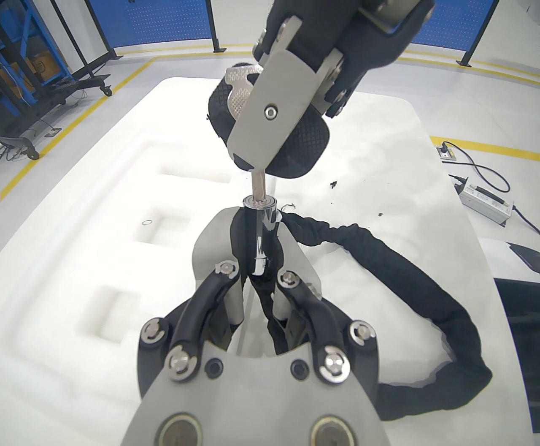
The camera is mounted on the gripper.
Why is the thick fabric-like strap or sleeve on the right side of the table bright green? It is black, not green.
Where along the depth axis is the spot at pixel (178, 163), counting from the camera? A rough figure will do. Use a full sentence. Relative to the camera, the spot at pixel (178, 163) sits at a depth of 268 mm.
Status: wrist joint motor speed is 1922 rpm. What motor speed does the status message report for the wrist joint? 1922 rpm.
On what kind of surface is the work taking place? A white table-like surface with recesses.
I'd like the distance from the camera to the spot at pixel (83, 335). A rough figure will do. Use a full sentence. The spot at pixel (83, 335) is at a depth of 152 mm.
I'd like to know which is nearer the camera: the spot at pixel (409, 297) or the spot at (257, 183). Use a full sentence. Between the spot at pixel (409, 297) and the spot at (257, 183), the one closer to the camera is the spot at (257, 183).
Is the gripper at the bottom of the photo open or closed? The gripper appears to be closed around a shiny metal object.
From where the camera stands, is the spot at (262, 228) or the spot at pixel (54, 250) closer? Use a full sentence. Comparing the spot at (262, 228) and the spot at pixel (54, 250), the smaller distance from the camera belongs to the spot at (262, 228).
